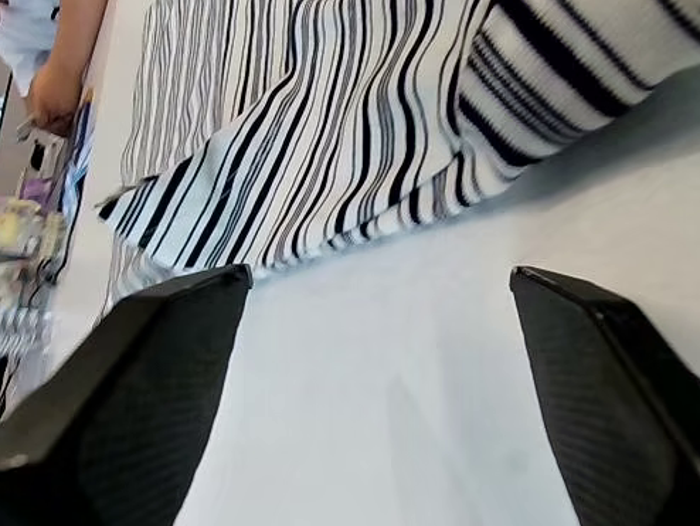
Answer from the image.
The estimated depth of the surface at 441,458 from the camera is 13 centimetres.
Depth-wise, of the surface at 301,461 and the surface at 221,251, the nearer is the surface at 301,461.
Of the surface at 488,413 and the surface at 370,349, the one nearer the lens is the surface at 488,413.
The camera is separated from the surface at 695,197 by 8 centimetres.
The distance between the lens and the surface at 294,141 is 21 centimetres.
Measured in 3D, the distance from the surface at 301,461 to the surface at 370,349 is 6 centimetres.
